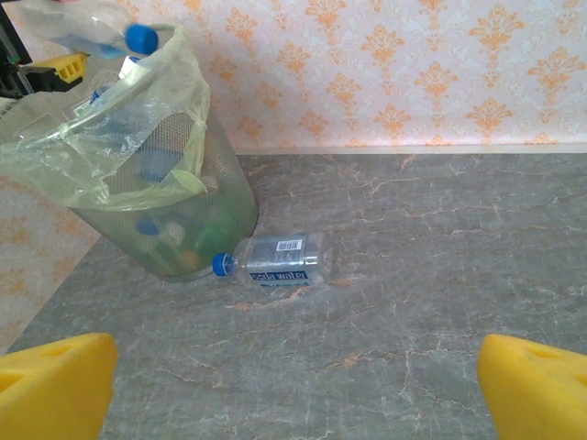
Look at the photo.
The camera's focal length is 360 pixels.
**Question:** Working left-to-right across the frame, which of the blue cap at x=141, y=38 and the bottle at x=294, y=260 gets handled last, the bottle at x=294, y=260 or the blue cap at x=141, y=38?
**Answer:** the bottle

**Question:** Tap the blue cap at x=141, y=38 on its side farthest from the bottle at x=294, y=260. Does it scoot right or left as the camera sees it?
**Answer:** right

